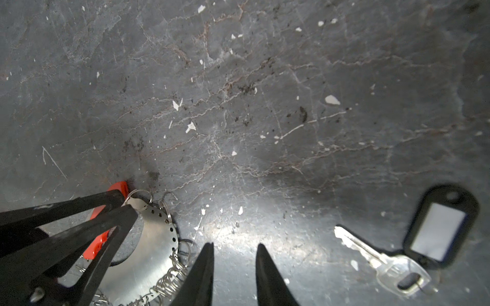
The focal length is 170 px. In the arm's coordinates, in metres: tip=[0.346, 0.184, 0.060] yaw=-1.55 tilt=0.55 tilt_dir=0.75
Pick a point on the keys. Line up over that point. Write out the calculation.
Keys: pixel (376, 258)
Spot straight below the gripper: (255, 215)
Error right in the image ≈ 0.082 m
Error up in the image ≈ -0.015 m
Image right, in the arm's axes = (cos(yaw), sin(yaw)) = (cos(-1.55), sin(-1.55)) = (0.021, -1.000)
Image up, in the arm's axes = (-sin(yaw), cos(yaw)) = (1.000, 0.021)
Move = error right × image right + error up × image up = 0.082 × (0.021, -1.000) + (-0.015) × (1.000, 0.021) = (-0.013, -0.082) m
Goal = tip + move = (0.346, 0.184) + (-0.013, -0.082) = (0.333, 0.102) m
Distance to move = √((-0.013)² + (-0.082)²) = 0.083 m
Lined up before the move (within 0.02 m)? 0.083 ≥ 0.02, so no
